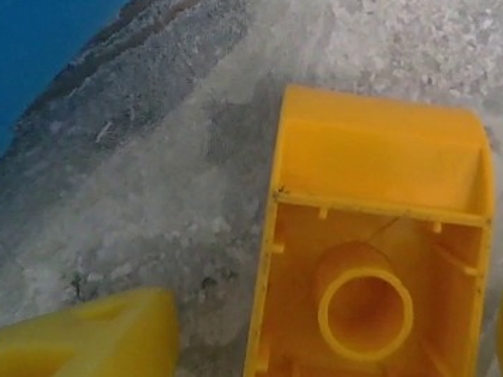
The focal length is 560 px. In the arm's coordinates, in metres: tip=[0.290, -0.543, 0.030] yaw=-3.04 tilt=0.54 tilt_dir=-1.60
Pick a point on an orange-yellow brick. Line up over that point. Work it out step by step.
Orange-yellow brick: pixel (363, 294)
Going straight down, the gripper lands at: (337, 318)
Offset right in the picture ~ 0.004 m
Offset up in the picture ~ 0.006 m
Picture right, in the arm's axes = (cos(yaw), sin(yaw)) = (cos(-3.04), sin(-3.04)) = (-0.995, -0.101)
Picture up, in the arm's axes = (-sin(yaw), cos(yaw)) = (0.101, -0.995)
Move = offset right * picture right + offset up * picture up = 0.004 * (-0.995, -0.101) + 0.006 * (0.101, -0.995) = (-0.003, -0.006) m
New position = tip + move = (0.290, -0.543) + (-0.003, -0.006) = (0.287, -0.549) m
Length of the move = sqrt((-0.003)**2 + (-0.006)**2) = 0.007 m
Already lined up (within 0.02 m)? 0.007 < 0.02, so yes
